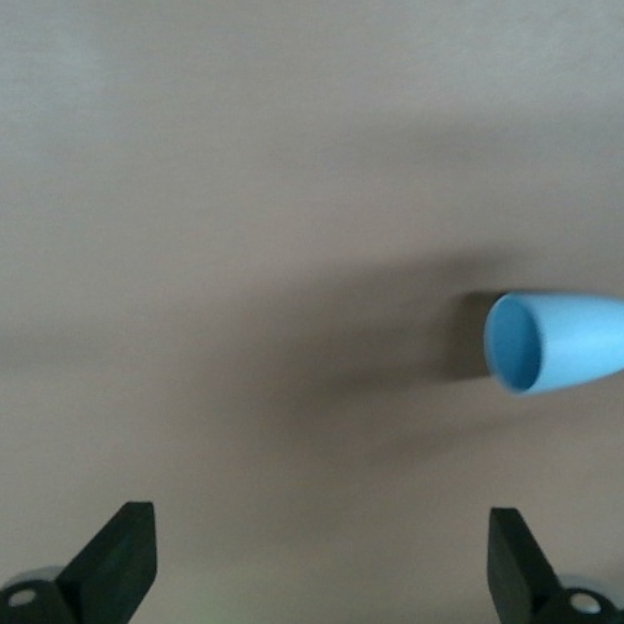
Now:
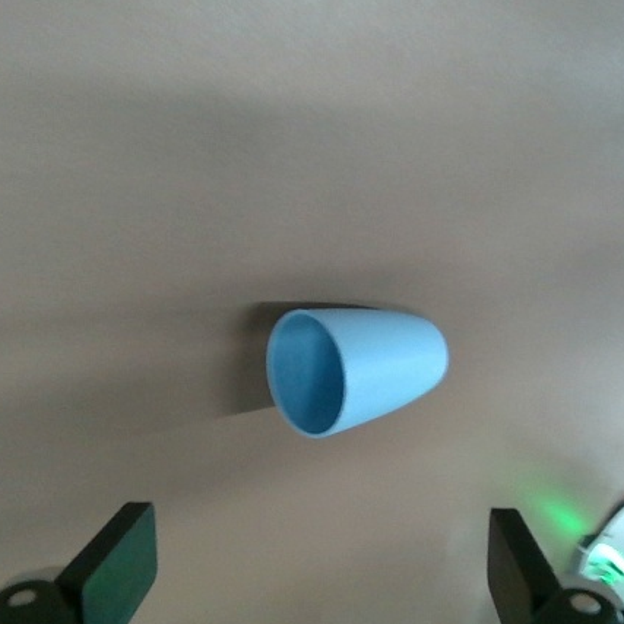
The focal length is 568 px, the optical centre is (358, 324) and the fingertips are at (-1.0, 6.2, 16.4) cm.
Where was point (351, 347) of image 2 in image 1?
[551, 325]
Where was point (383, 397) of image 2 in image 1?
[580, 368]
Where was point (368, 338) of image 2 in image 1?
[568, 318]
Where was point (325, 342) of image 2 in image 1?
[535, 323]
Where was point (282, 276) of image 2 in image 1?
[496, 269]
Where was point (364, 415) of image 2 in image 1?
[562, 382]
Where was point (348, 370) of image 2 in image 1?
[547, 344]
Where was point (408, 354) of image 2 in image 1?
[607, 332]
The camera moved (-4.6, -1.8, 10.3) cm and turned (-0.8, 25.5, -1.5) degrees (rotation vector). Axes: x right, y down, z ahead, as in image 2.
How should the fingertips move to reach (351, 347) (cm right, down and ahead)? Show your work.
In image 1: (551, 325)
Lens distortion: small
Without the rotation = (551, 325) rotated by (0.8, -25.5, 1.5) degrees = (291, 319)
Disparity in x = 291 − 351 = -60 px
Pixels from centre = 291 − 358 = -67 px
Depth = (focal length × move right − pixels from centre × move ahead) ÷ disparity = (568 × (-4.6) − (-67) × 10.3) ÷ (-60) = (-2612.8 − (-690.1)) ÷ (-60) = -1922.7 ÷ (-60) = 32.0 cm
Right of the camera = (x − centre x) × depth ÷ focal length = (351 − 358) × 32.0 ÷ 568 = -0.4 cm
Down from the camera = (y − centre y) × depth ÷ focal length = (347 − 324) × 32.0 ÷ 568 = 1.3 cm
Offset = (right, down, depth) − fingertips = (-0.4, 1.3, 32.0) − (-1.0, 6.2, 16.4) = (0.6, -4.9, 15.6) cm
Between the fingers? no
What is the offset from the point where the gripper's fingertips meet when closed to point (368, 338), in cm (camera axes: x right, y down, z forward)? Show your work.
In image 1: (568, 318)
Lens distortion: small
Without the rotation = (568, 318) rotated by (0.8, -25.5, 1.5) degrees = (306, 312)
Disparity in x = 306 − 368 = -62 px
Pixels from centre = 306 − 358 = -52 px
Depth = (focal length × move right − pixels from centre × move ahead) ÷ disparity = (568 × (-4.6) − (-52) × 10.3) ÷ (-62) = (-2612.8 − (-535.6)) ÷ (-62) = -2077.2 ÷ (-62) = 33.5 cm
Right of the camera = (x − centre x) × depth ÷ focal length = (368 − 358) × 33.5 ÷ 568 = 0.6 cm
Down from the camera = (y − centre y) × depth ÷ focal length = (338 − 324) × 33.5 ÷ 568 = 0.8 cm
Offset = (right, down, depth) − fingertips = (0.6, 0.8, 33.5) − (-1.0, 6.2, 16.4) = (1.6, -5.4, 17.1) cm
Between the fingers? no
